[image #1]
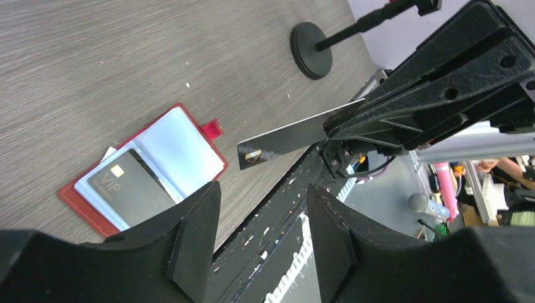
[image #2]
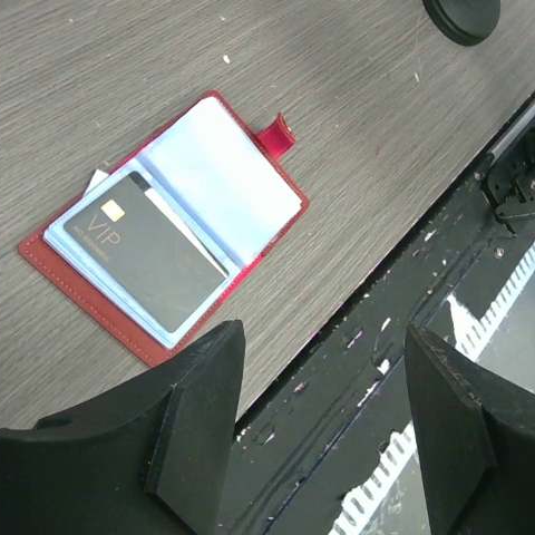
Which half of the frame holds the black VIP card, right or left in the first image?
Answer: left
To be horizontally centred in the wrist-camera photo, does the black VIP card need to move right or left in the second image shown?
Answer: right
